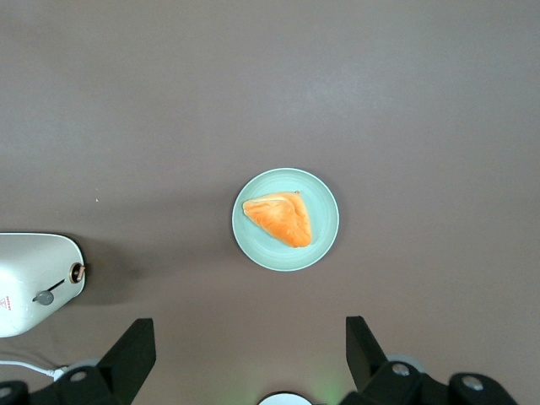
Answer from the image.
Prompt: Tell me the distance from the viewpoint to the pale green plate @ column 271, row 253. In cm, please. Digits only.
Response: 63.1

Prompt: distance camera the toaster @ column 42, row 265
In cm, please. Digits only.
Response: 54.1

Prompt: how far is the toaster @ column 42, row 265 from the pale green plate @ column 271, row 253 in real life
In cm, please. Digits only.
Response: 39.4

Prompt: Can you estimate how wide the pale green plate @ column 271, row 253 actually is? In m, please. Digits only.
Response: 0.200

